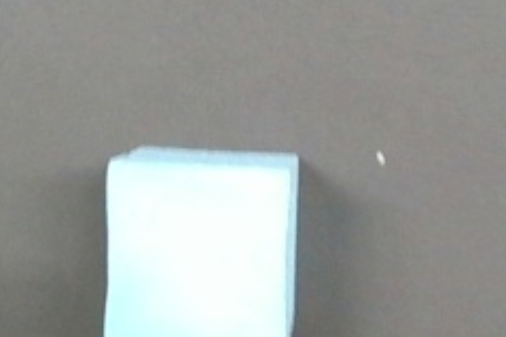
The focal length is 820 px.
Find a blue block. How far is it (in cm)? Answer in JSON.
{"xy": [202, 223], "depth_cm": 25.5}
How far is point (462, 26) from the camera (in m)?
0.300
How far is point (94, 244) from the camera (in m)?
0.315
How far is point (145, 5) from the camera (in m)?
0.300
